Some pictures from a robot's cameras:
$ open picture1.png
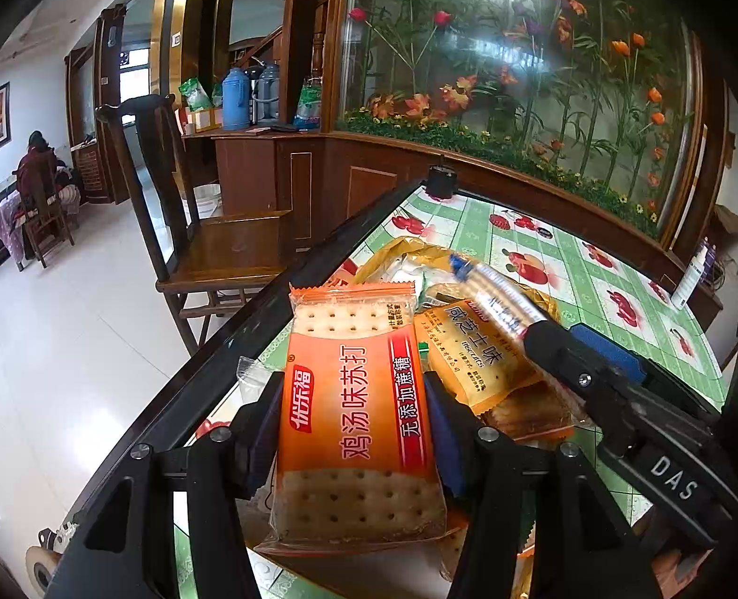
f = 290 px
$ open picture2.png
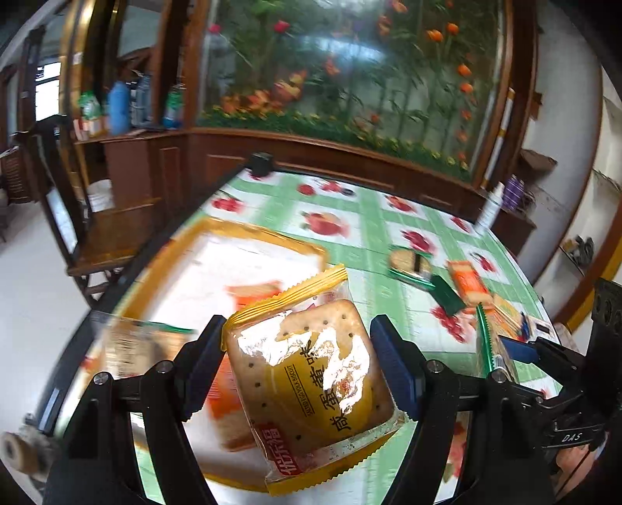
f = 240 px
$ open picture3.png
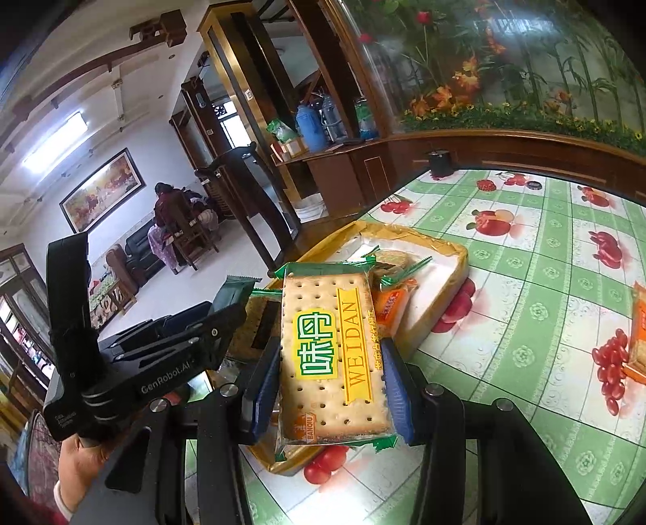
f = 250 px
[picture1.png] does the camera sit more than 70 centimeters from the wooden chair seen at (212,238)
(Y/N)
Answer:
Y.
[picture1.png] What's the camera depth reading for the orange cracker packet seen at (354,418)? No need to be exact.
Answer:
~10 centimeters.
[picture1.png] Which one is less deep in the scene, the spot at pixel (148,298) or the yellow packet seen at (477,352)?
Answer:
The yellow packet seen at (477,352).
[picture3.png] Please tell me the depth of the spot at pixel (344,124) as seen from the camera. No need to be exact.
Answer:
~138 centimeters.
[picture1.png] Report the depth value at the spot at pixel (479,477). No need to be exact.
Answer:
~6 centimeters.
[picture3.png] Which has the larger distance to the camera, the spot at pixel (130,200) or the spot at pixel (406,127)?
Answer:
The spot at pixel (130,200).
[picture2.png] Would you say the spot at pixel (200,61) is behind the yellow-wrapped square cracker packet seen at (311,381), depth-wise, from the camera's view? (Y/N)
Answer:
Y.
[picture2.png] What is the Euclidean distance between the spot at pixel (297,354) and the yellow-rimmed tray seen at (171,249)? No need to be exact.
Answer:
~23 centimeters.
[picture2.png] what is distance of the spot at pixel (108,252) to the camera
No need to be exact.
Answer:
~65 centimeters.
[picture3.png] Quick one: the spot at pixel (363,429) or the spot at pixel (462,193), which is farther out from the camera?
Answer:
The spot at pixel (462,193).
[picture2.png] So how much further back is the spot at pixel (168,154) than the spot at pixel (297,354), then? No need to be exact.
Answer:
~107 centimeters.
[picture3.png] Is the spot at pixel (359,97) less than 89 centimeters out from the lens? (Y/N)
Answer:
N.
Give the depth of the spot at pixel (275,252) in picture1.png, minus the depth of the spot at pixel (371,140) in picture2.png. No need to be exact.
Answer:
-37 centimeters.
